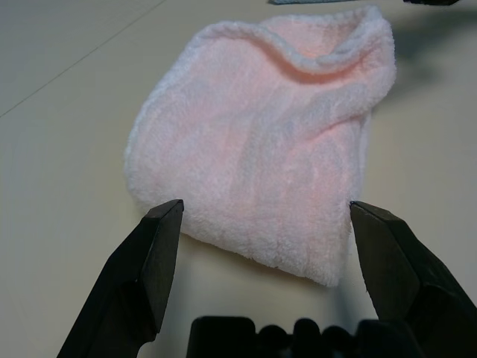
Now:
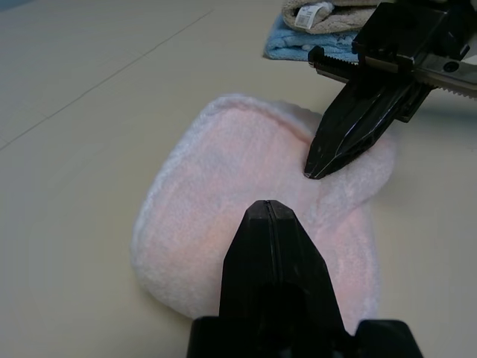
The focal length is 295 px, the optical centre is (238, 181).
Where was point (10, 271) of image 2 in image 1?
[23, 213]
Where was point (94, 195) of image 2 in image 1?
[98, 144]
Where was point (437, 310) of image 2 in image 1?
[436, 233]
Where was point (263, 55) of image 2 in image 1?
[268, 2]
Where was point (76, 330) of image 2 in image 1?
[81, 259]
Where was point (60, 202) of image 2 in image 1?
[67, 152]
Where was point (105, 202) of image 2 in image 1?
[108, 150]
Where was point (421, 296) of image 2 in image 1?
[419, 221]
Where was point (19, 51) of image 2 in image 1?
[27, 20]
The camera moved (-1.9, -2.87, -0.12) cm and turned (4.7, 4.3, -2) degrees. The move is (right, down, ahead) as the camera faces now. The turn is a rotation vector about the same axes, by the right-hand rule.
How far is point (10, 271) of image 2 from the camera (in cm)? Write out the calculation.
Match in image 1: (23, 213)
Lens distortion: small
With the camera's turn undone = (23, 213) rotated by (-4.7, -4.3, 2) degrees = (-17, 232)
Shift in y = 232 - 271 = -39 px
Pixels from centre = 232 - 181 = 51 px
Depth = (focal length * move down - pixels from centre * move ahead) / shift = (295 * (-2.87) - 51 * (-0.12)) / (-39) = (-846.65 - (-6.12)) / (-39) = -840.53 / (-39) = 21.6 cm
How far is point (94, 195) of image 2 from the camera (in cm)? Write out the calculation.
Match in image 1: (98, 144)
Lens distortion: small
With the camera's turn undone = (98, 144) rotated by (-4.7, -4.3, 2) degrees = (72, 162)
Shift in y = 162 - 195 = -33 px
Pixels from centre = 162 - 181 = -19 px
Depth = (focal length * move down - pixels from centre * move ahead) / shift = (295 * (-2.87) - (-19) * (-0.12)) / (-33) = (-846.65 - 2.28) / (-33) = -848.93 / (-33) = 25.7 cm
